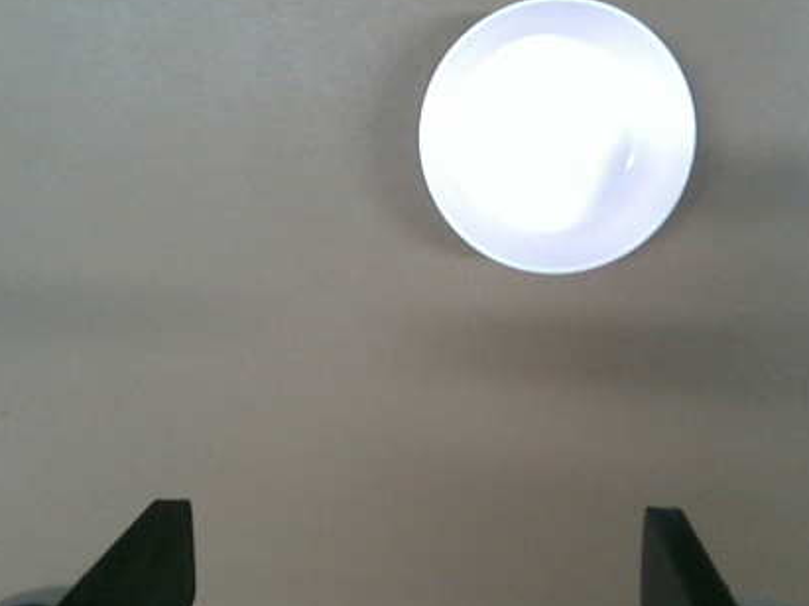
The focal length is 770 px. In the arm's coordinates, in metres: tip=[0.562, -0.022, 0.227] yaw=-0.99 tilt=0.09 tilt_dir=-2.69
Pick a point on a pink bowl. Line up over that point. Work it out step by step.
Pink bowl: pixel (558, 162)
Spot straight below the gripper: (451, 304)
Error right in the picture ≈ 0.054 m
Error up in the picture ≈ 0.072 m
Picture right, in the arm's axes = (cos(yaw), sin(yaw)) = (cos(-0.99), sin(-0.99)) = (0.549, -0.836)
Picture up, in the arm's axes = (-sin(yaw), cos(yaw)) = (0.836, 0.549)
Move = error right × picture right + error up × picture up = 0.054 × (0.549, -0.836) + 0.072 × (0.836, 0.549) = (0.090, -0.006) m
Goal = tip + move = (0.562, -0.022) + (0.090, -0.006) = (0.652, -0.028) m
Length of the move = √(0.090² + (-0.006)²) = 0.090 m
Lined up to begin with (within 0.02 m)? 0.090 ≥ 0.02, so no
